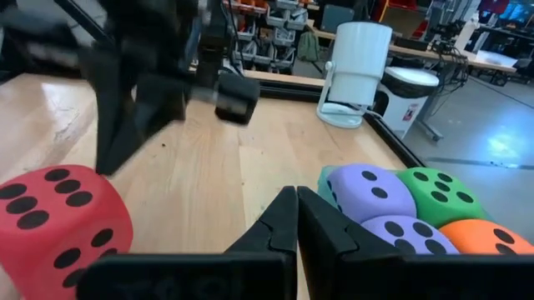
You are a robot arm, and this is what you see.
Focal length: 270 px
toward the red die at (65,222), the camera-relative depth direction for the green die at (447,203): closer
If the green die at (447,203) were picked up and set down at the red die at (65,222), it would have traveled across the image to the left.
Moving the purple dice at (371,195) over to the red die at (65,222) requires a horizontal shift in the frame to the left.
